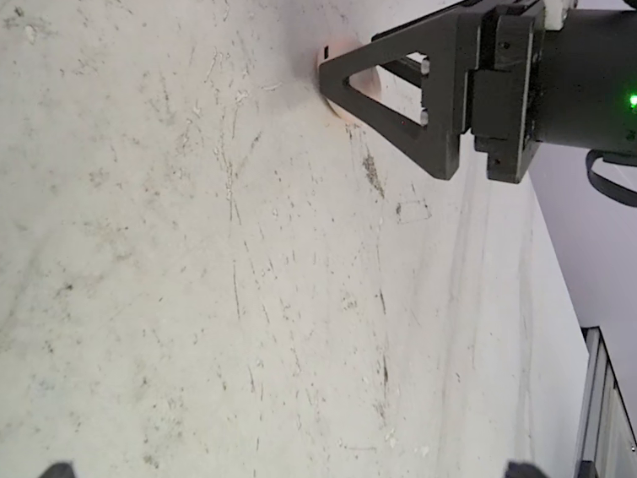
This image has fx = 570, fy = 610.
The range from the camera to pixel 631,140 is 23.1 cm.
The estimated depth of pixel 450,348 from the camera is 39.2 cm.
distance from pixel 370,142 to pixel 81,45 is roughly 19.9 cm
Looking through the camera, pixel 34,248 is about 16.9 cm away.
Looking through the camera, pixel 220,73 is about 25.0 cm away.
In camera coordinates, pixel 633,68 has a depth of 22.1 cm.
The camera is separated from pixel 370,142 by 35.4 cm.
